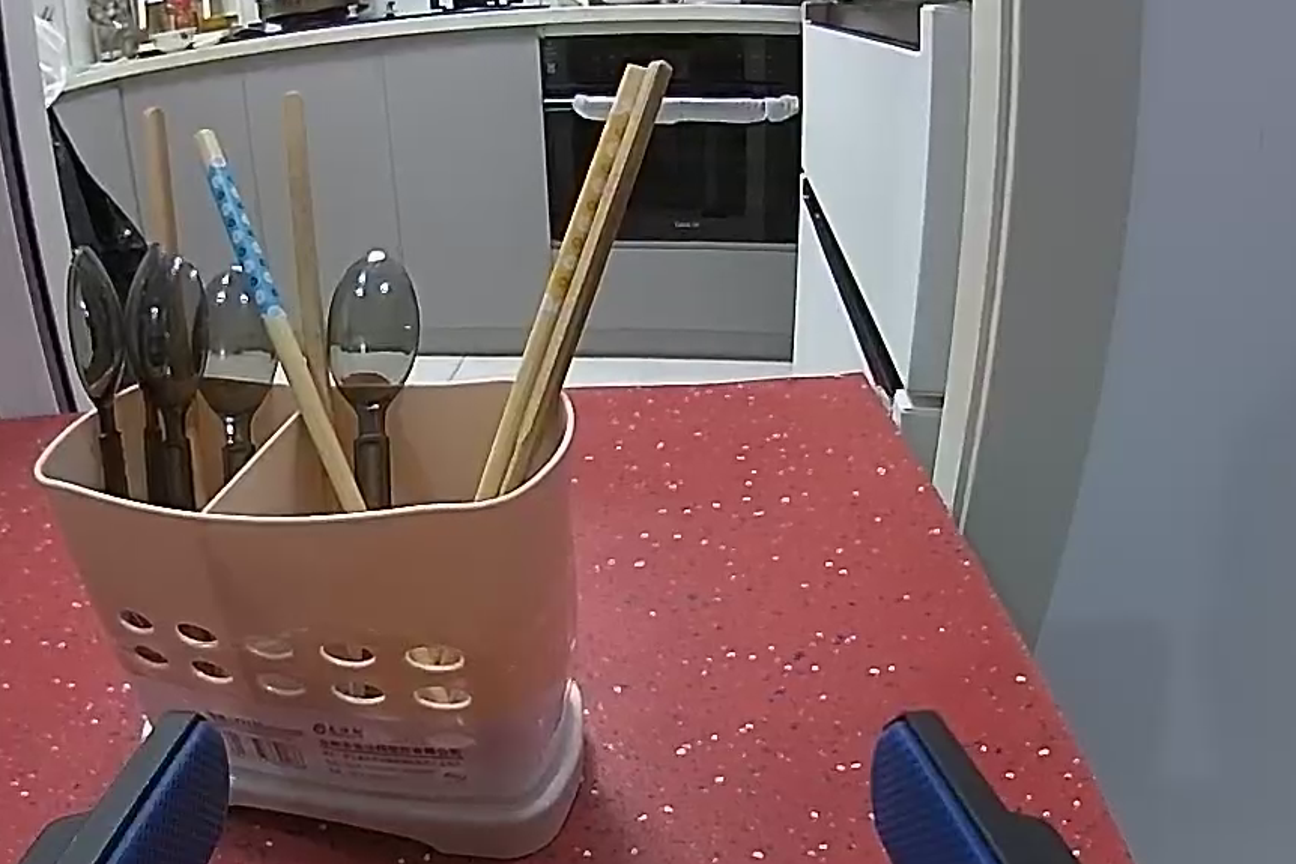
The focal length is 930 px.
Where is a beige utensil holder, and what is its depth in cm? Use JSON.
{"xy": [382, 663], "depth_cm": 24.7}
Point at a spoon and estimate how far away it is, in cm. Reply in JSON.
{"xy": [373, 317], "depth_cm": 29.5}
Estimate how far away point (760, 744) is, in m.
0.32
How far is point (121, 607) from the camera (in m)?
0.26
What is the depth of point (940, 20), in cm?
48.9
